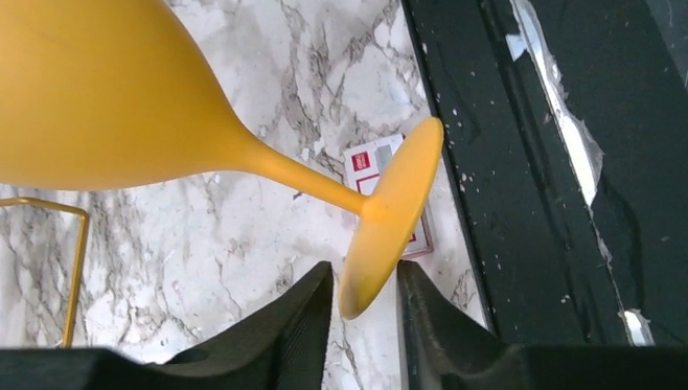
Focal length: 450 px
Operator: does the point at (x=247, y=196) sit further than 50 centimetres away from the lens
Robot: No
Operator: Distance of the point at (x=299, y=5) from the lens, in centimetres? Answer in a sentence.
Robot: The point at (x=299, y=5) lies at roughly 32.4 centimetres from the camera.
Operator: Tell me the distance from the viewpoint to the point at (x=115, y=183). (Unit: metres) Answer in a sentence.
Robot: Measured from the camera, the point at (x=115, y=183) is 0.137 metres away.
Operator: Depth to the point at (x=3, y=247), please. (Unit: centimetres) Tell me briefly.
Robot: The point at (x=3, y=247) sits 38.7 centimetres from the camera.
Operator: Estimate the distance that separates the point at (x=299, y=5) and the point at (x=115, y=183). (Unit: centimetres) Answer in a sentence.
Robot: The vector from the point at (x=299, y=5) to the point at (x=115, y=183) has a length of 23.0 centimetres.
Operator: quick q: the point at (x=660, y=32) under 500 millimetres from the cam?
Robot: Yes
